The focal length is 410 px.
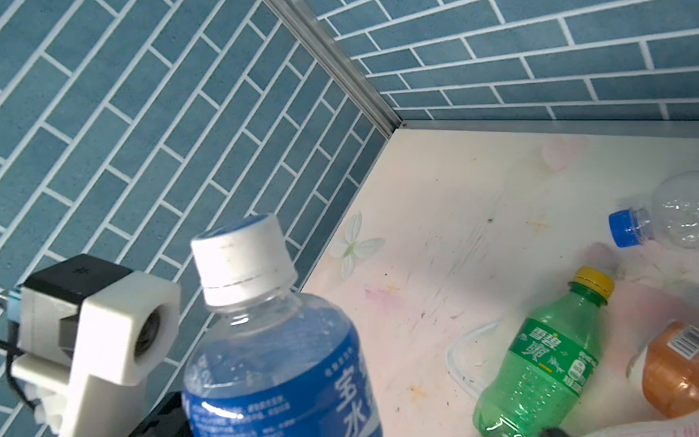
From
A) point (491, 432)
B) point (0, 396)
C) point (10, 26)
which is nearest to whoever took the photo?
point (491, 432)

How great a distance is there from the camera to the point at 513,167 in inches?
20.52

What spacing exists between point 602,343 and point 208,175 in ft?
1.747

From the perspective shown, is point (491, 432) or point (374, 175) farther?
point (374, 175)

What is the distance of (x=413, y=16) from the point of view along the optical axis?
1.721 ft

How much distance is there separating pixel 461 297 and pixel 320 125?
0.383 metres

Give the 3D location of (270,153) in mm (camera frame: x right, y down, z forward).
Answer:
(-130, -99, 675)

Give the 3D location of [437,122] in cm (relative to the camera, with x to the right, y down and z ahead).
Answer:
(14.9, -15.1, 69.7)

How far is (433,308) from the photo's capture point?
1.622 feet

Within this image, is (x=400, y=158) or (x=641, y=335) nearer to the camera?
(x=641, y=335)

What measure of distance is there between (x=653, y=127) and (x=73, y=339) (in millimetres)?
531

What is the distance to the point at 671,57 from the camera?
15.11 inches

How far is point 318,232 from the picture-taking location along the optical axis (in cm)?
75.1

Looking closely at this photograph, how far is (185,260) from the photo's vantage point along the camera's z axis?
0.623 metres

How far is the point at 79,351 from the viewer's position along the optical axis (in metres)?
0.124

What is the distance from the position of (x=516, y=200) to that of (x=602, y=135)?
0.370ft

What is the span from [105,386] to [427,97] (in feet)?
2.049

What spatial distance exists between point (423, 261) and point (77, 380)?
45.1cm

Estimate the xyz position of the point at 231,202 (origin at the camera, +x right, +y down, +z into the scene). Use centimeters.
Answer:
(-18.7, -2.3, 65.1)

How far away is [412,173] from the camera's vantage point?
25.58 inches

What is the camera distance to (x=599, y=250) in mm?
403

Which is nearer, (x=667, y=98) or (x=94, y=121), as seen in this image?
(x=667, y=98)

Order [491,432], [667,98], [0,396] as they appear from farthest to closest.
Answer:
1. [0,396]
2. [667,98]
3. [491,432]
